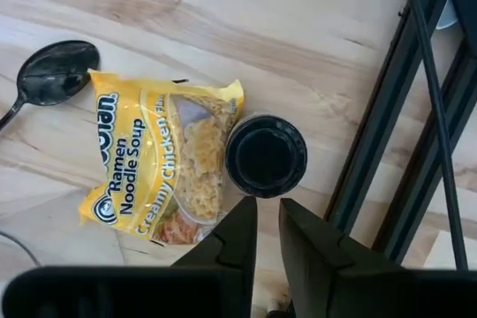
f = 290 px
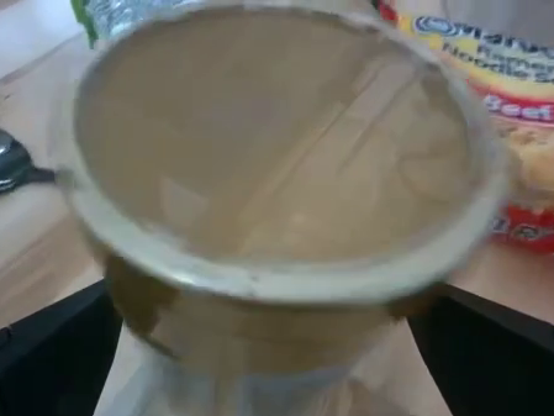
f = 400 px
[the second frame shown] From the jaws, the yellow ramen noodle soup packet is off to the right as seen in the photo.
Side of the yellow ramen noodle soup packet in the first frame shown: left.
